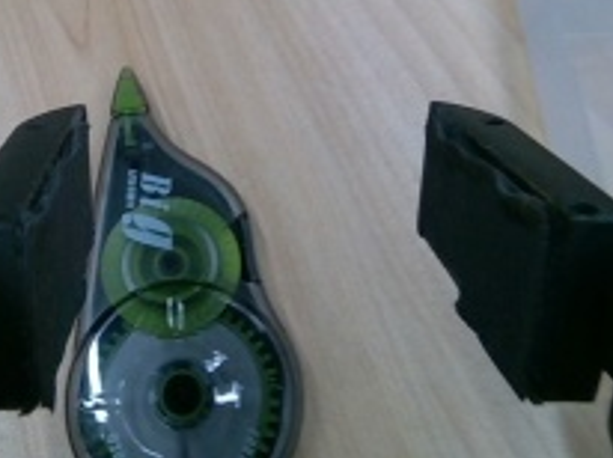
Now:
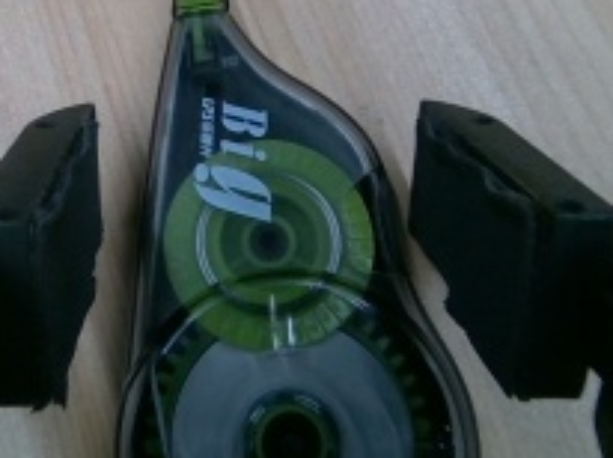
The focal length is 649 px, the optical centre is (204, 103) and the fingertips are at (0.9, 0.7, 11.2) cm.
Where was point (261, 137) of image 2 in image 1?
[166, 195]
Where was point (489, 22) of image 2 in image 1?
[330, 116]
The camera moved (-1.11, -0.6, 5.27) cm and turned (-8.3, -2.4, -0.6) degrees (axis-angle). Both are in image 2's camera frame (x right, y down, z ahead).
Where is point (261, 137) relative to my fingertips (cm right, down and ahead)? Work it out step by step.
Same point in image 1: (166, 195)
Lens distortion: small
Without the rotation = (166, 195) rotated by (8.3, 2.4, 0.6) degrees = (193, 100)
Parallax in x = 193 - 261 = -68 px
Pixels from centre = 193 - 204 = -11 px
Depth = (focal length * move right - pixels from centre * move ahead) / parallax = (649 * (-1.11) - (-11) * 5.27) / (-68) = (-720.39 - (-57.97)) / (-68) = -662.42 / (-68) = 9.7 cm
Right of the camera = (x - centre x) * depth / focal length = (261 - 204) * 9.7 / 649 = 0.9 cm
Down from the camera = (y - centre y) * depth / focal length = (137 - 103) * 9.7 / 649 = 0.5 cm
Offset = (right, down, depth) - fingertips = (0.9, 0.5, 9.7) - (0.9, 0.7, 11.2) = (0.0, -0.2, -1.5) cm
Between the fingers? yes
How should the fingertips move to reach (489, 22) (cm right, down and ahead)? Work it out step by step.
Same point in image 1: (330, 116)
Lens distortion: small
Without the rotation = (330, 116) rotated by (8.3, 2.4, 0.6) degrees = (360, 23)
Parallax in x = 360 - 489 = -129 px
Pixels from centre = 360 - 204 = 156 px
Depth = (focal length * move right - pixels from centre * move ahead) / parallax = (649 * (-1.11) - 156 * 5.27) / (-129) = (-720.39 - 822.12) / (-129) = -1542.51 / (-129) = 12.0 cm
Right of the camera = (x - centre x) * depth / focal length = (489 - 204) * 12.0 / 649 = 5.3 cm
Down from the camera = (y - centre y) * depth / focal length = (22 - 103) * 12.0 / 649 = -1.5 cm
Offset = (right, down, depth) - fingertips = (5.3, -1.5, 12.0) - (0.9, 0.7, 11.2) = (4.4, -2.2, 0.8) cm
Between the fingers? no
